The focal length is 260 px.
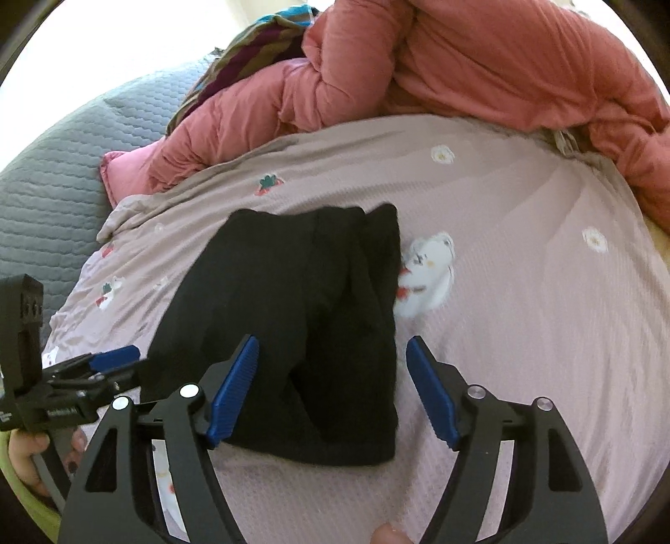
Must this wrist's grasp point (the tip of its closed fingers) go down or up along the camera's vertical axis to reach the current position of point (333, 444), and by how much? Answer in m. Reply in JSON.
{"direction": "down", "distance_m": 0.059}

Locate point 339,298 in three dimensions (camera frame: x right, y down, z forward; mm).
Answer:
(4, 15, 169)

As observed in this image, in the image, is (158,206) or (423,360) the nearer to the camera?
(423,360)

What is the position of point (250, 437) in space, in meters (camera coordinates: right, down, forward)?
(-0.050, 0.099, 0.127)

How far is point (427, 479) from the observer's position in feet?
0.342

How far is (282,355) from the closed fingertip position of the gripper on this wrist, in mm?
33

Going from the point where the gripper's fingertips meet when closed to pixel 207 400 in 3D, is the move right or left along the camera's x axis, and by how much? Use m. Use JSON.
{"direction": "left", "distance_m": 0.043}

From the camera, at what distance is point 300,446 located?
12.3cm

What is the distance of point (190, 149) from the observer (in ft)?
1.559

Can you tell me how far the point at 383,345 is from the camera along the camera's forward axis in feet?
0.492

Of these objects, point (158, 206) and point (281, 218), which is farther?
point (158, 206)

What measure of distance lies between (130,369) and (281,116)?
0.494 meters

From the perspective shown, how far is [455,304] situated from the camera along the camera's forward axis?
0.183 meters

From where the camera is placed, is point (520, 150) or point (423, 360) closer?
point (423, 360)

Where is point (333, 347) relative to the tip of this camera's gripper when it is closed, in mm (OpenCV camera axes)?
(-1, 7, 23)

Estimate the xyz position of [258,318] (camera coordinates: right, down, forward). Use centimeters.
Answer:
(-4.8, 2.8, 15.9)

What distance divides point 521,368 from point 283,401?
154mm

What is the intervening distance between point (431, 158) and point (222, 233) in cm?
29.1

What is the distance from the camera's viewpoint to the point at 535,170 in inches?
9.44

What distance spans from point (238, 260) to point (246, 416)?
0.431ft

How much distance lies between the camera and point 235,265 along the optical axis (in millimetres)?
205

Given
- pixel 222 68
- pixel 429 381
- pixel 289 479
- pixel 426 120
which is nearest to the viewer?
pixel 429 381

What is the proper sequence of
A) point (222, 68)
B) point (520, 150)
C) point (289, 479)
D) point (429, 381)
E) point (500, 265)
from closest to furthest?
1. point (429, 381)
2. point (289, 479)
3. point (500, 265)
4. point (520, 150)
5. point (222, 68)

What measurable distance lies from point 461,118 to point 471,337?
38.1 cm

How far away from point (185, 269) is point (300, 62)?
1.554 ft

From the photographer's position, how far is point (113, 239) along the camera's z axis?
0.579 metres

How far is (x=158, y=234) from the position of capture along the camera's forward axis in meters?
0.466
